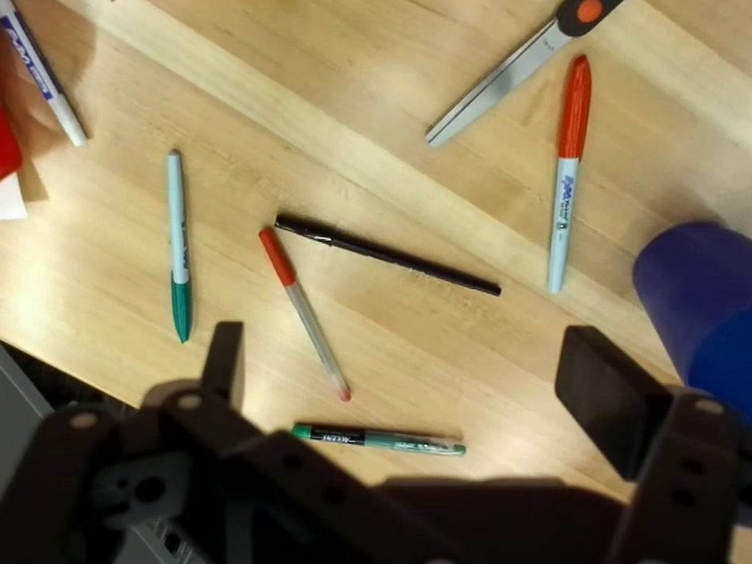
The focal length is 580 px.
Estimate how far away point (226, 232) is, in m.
0.379
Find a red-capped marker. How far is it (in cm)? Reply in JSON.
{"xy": [579, 88], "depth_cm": 30.1}
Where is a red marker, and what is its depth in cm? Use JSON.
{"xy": [278, 257], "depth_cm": 37.3}
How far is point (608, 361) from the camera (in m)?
0.137
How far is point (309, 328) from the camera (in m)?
0.401
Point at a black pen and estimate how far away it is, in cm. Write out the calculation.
Pixel: (292, 224)
Endpoints: (276, 218), (500, 293)
Span in pixels = √((500 − 276)² + (293 − 218)²) = 236 px
Actual span ≈ 15.0 cm
Depth = focal length × actual span ÷ span in pixels = 580 × 15.0 ÷ 236 = 36.9 cm
